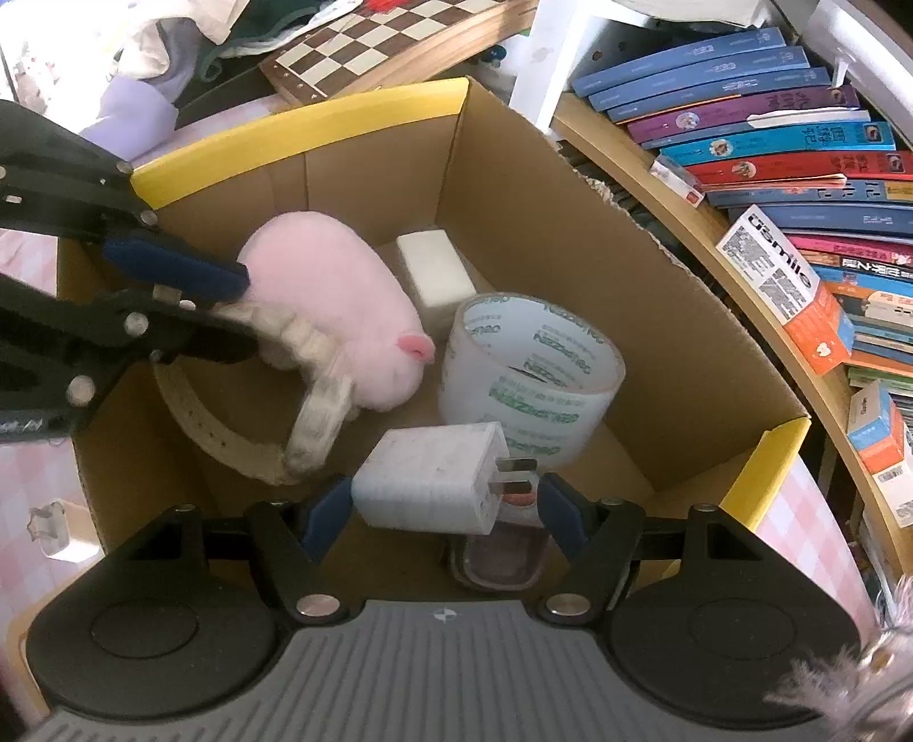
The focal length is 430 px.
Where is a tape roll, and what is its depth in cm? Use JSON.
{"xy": [543, 398], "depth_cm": 16.0}
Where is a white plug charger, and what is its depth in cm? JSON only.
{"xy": [445, 478], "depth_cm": 12.8}
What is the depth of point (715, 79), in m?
0.238
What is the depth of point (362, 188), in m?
0.219
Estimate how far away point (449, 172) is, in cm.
24.3
